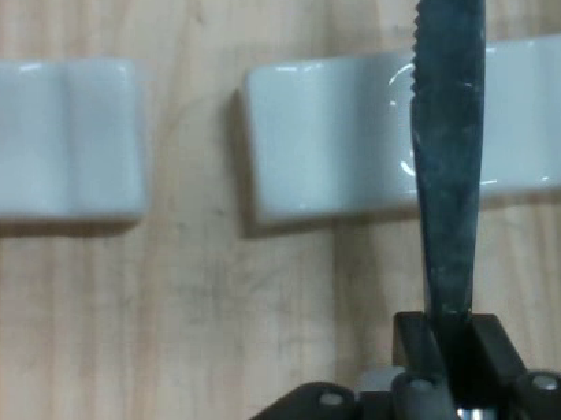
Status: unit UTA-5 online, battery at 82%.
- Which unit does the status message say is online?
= UTA-5
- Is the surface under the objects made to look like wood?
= Yes, it has wood grain.
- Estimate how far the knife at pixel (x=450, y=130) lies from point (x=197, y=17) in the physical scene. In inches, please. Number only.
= 4.7
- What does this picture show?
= A black gripper holds a knife with a serrated edge above a light wooden surface, where two glossy white objects are lying.
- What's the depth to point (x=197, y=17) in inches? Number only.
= 10.2
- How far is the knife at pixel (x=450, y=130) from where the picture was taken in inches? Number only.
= 6.5
